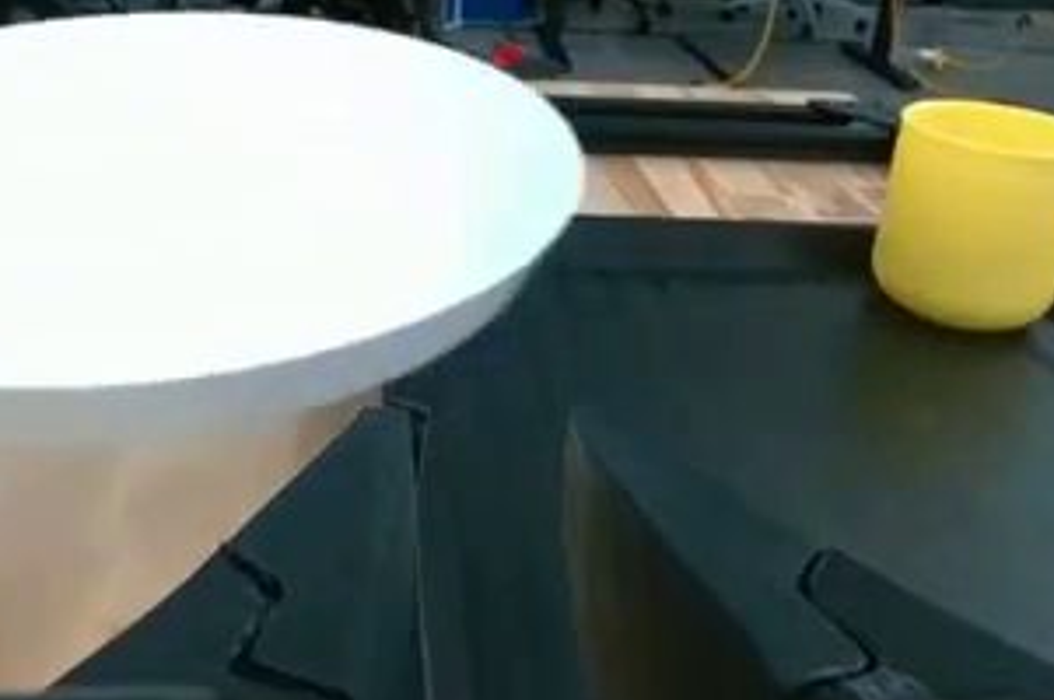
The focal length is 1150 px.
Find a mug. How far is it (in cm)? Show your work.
Pixel: (996, 162)
Edges: (1006, 327), (1048, 117)
Span in pixels = sqrt((1048 - 1006)**2 + (327 - 117)**2) = 214 px
Physical span ~ 10.1 cm
Distance from the camera = focal length * physical span / span in pixels = 1150 * 10.1 / 214 = 54.3 cm
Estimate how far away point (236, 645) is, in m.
0.064
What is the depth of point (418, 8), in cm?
70.2
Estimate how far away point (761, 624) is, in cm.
6.5
